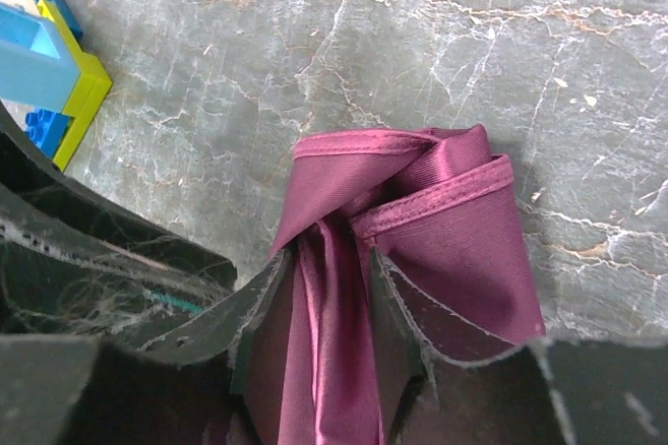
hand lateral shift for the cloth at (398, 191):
right 2 centimetres
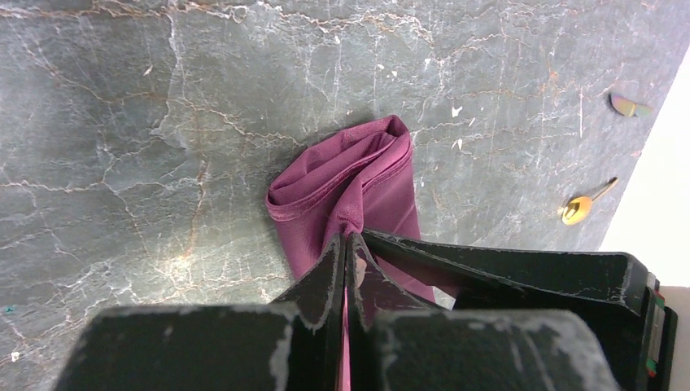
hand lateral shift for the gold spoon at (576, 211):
right 30 centimetres
